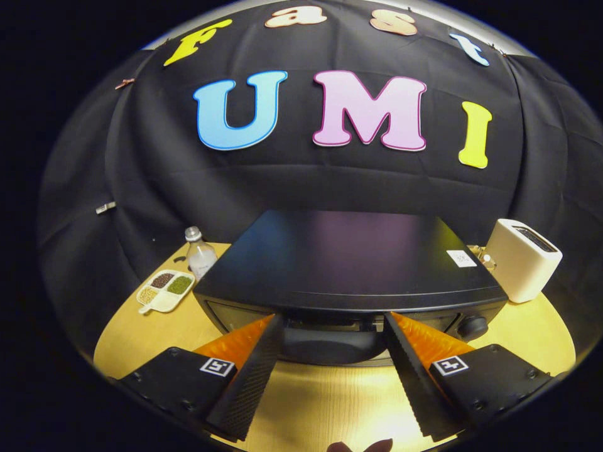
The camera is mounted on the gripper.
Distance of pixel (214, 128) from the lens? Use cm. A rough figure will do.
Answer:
55 cm
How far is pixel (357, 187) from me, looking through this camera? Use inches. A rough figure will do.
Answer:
23 in
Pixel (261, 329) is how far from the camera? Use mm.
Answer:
119 mm
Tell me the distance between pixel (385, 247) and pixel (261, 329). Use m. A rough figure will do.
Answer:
0.17 m
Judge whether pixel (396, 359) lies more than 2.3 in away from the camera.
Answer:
yes
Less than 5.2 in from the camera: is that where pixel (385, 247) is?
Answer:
no
